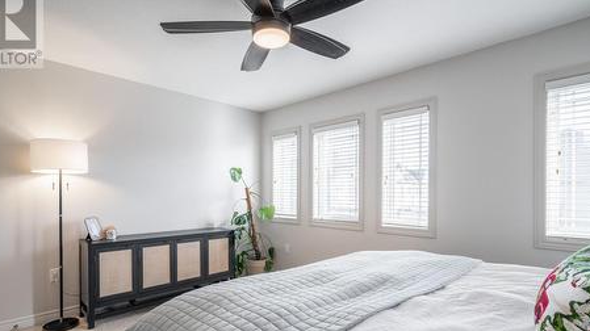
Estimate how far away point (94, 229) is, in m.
3.059
